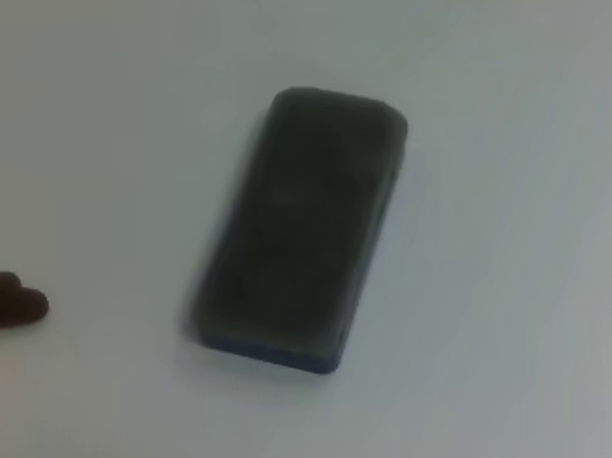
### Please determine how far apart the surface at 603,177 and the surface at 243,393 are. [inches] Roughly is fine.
approx. 6 inches

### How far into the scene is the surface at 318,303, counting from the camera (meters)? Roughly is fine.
approx. 0.39 meters

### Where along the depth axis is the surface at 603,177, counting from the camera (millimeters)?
approx. 423 millimeters

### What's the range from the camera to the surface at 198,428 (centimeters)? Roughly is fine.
approx. 38 centimeters

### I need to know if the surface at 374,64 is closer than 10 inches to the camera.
no

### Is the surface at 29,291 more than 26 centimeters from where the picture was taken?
yes

